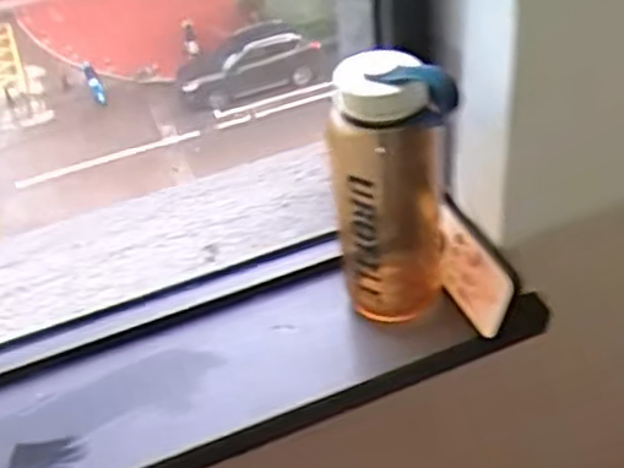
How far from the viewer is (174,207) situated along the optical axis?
954 mm

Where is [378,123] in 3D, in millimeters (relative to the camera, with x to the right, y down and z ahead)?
(51, -85, 606)

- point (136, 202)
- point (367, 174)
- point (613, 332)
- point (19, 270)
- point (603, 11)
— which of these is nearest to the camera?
point (367, 174)

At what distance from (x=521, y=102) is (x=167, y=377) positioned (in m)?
0.441

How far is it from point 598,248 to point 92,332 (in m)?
0.667

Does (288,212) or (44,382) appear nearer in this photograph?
(44,382)

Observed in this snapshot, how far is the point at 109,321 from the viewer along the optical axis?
0.762 m

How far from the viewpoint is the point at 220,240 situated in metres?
0.896

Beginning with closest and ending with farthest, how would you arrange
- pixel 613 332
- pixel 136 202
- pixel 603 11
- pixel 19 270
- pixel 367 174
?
1. pixel 367 174
2. pixel 603 11
3. pixel 19 270
4. pixel 136 202
5. pixel 613 332

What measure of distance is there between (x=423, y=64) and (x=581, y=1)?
0.196 m

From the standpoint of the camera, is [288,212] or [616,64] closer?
[616,64]

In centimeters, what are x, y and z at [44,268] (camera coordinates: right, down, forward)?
(-29.5, 3.9, 88.7)

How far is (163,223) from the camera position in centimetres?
92.8

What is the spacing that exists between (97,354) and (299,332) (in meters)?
0.192

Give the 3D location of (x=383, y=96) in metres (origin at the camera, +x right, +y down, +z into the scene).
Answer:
(0.054, -0.104, 0.600)

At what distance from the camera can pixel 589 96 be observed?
809 millimetres

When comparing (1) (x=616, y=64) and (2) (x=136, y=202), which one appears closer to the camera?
(1) (x=616, y=64)

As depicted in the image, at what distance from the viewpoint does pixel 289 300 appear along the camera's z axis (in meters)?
0.793

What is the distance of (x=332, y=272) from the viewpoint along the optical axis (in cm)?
80.8

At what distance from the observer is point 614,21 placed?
28.64 inches

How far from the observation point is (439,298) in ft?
2.473

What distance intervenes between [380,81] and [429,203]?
162 mm

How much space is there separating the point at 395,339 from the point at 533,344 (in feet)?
1.645
